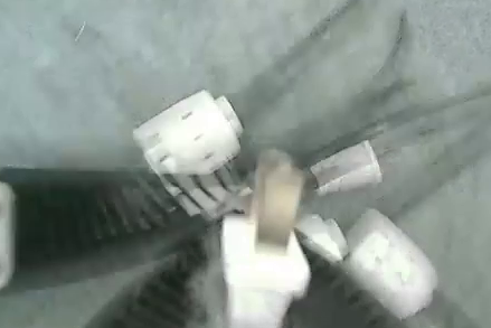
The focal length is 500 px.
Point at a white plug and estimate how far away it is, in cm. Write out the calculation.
Location: (192, 138)
Endpoints: (150, 165), (234, 112)
Span in pixels = √((234 - 150)² + (165 - 112)²) = 99 px
True span ≈ 5.5 cm
Depth = focal length × true span / span in pixels = 500 × 5.5 / 99 = 27.8 cm
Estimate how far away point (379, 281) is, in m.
0.295
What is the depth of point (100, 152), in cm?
28.3
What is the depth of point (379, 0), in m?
0.327
